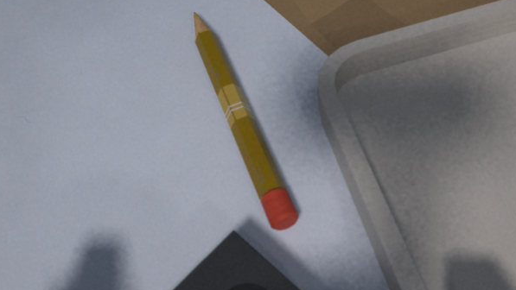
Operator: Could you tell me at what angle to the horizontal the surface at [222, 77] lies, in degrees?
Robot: 1°
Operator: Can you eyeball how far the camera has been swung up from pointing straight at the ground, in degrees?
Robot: 35°
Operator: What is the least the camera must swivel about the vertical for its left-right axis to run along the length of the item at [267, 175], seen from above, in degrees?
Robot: 70°
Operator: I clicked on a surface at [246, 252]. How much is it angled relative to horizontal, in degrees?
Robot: 0°
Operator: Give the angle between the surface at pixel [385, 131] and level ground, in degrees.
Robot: 0°
